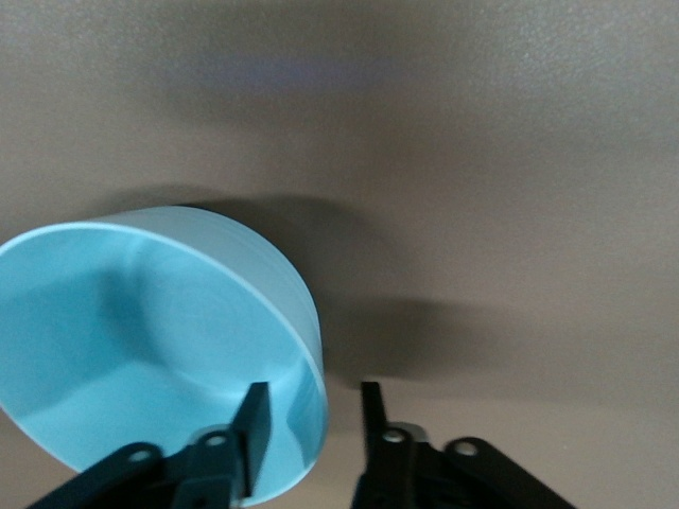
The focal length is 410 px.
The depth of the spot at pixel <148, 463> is eleven centimetres.
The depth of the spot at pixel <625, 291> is fifteen centimetres.
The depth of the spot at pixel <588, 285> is fifteen centimetres.
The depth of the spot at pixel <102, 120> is fourteen centimetres.
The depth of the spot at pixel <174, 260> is sixteen centimetres.
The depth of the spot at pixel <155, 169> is fifteen centimetres.
